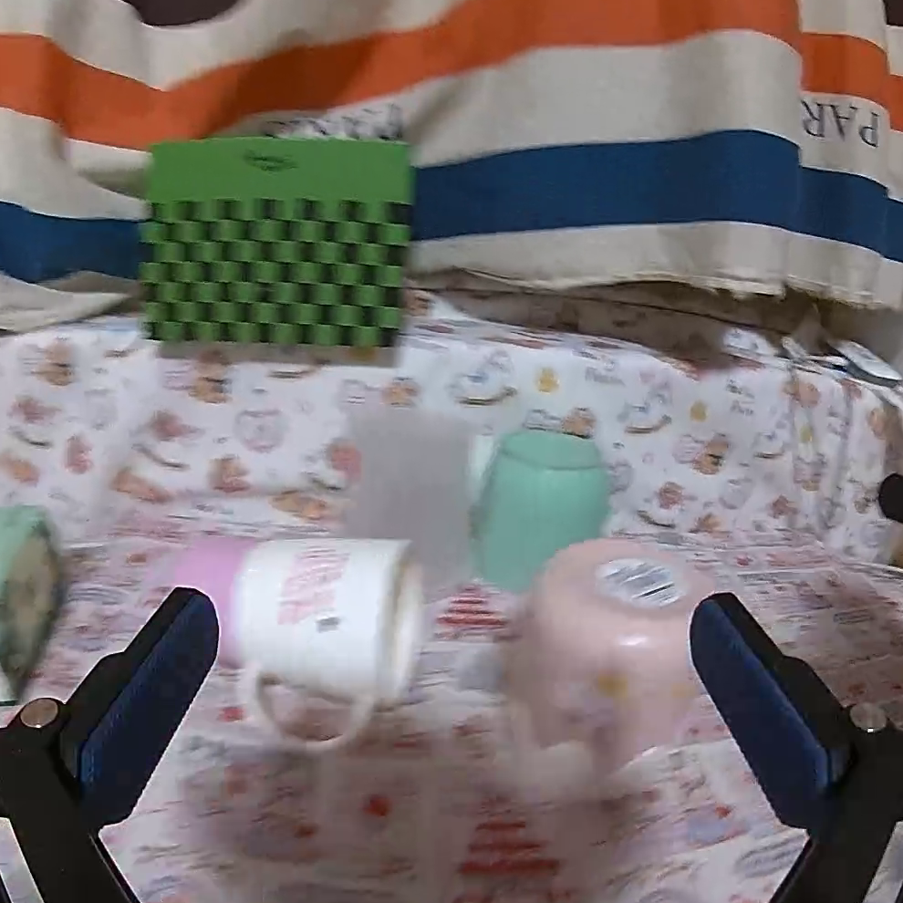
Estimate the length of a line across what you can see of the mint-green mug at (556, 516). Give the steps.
Real size ≈ 8.5 cm
Endpoints: (478, 496), (602, 529)
Size in the image = √((602 - 478)² + (529 - 496)²) = 128 px
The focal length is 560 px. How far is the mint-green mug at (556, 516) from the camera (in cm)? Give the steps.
Distance from the camera = focal length × real size / size in the image = 560 × 8.5 / 128 = 37.2 cm
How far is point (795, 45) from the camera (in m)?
0.279
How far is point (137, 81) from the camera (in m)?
0.343
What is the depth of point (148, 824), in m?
0.156
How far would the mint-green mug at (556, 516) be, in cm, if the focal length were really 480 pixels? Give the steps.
Distance from the camera = focal length × real size / size in the image = 480 × 8.5 / 128 = 31.9 cm
